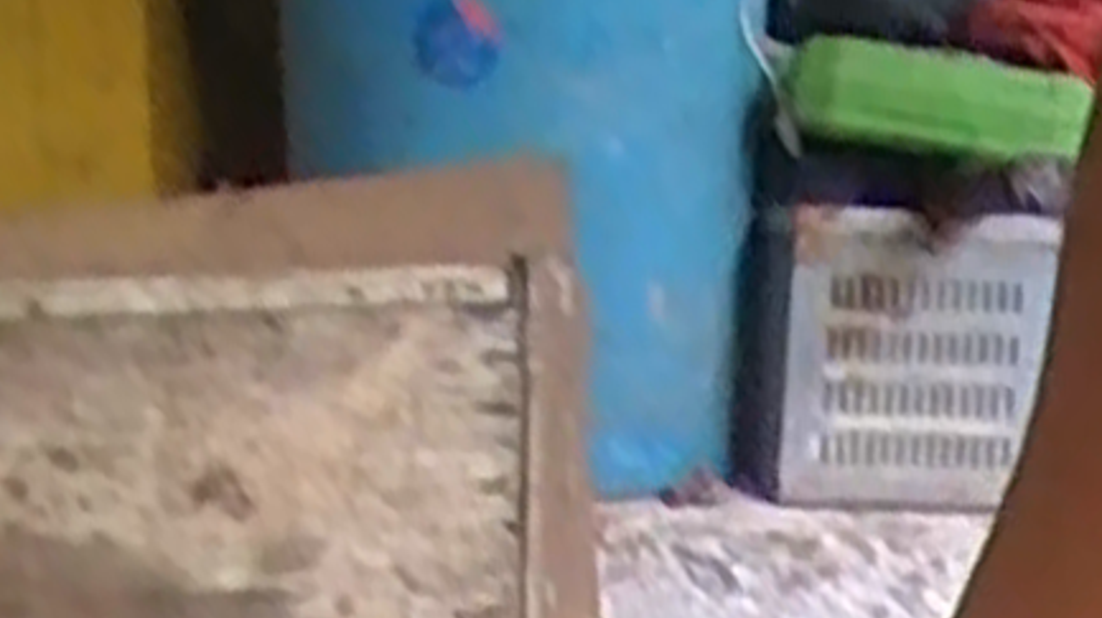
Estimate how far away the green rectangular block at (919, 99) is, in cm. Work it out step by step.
Edge pixels: (781, 81), (1089, 123)
True size ~ 15.8 cm
Size in the image = sqrt((1089 - 781)**2 + (123 - 81)**2) = 311 px
Focal length ~ 1920 px
Distance = focal length * true size / size in the image = 1920 * 15.8 / 311 = 97.5 cm
